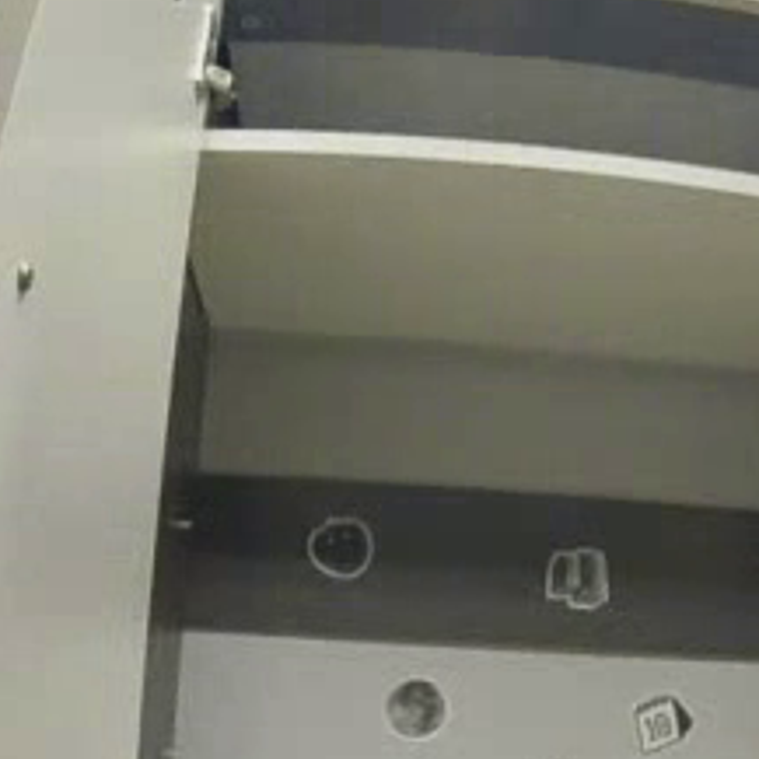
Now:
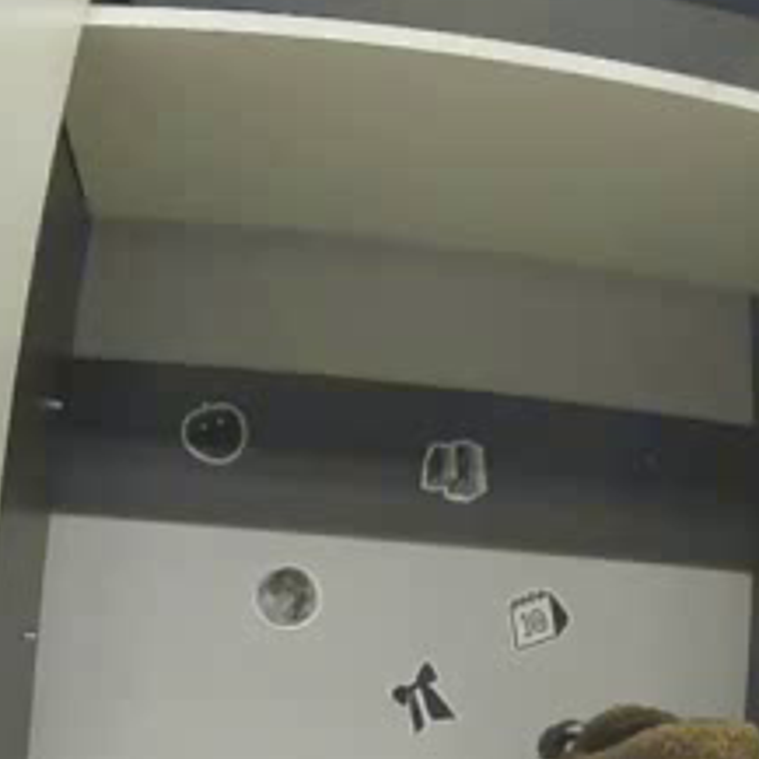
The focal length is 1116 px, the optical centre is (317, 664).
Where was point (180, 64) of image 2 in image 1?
[296, 184]
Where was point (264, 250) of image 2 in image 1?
[383, 360]
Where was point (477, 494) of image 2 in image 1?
[600, 602]
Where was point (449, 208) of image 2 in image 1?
[564, 315]
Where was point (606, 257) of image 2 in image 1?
[719, 356]
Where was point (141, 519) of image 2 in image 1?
[271, 635]
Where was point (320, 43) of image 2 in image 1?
[433, 163]
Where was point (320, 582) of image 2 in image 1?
[447, 693]
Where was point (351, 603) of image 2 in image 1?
[479, 713]
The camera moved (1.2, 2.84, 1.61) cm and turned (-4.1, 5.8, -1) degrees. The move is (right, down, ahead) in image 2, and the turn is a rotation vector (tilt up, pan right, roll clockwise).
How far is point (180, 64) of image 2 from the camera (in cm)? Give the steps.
Match in image 1: (296, 184)
Lens distortion: too large to triangulate
Depth ~ 51.5 cm
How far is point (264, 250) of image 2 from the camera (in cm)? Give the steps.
Match in image 1: (383, 360)
Lens distortion: too large to triangulate
Depth ~ 71.6 cm
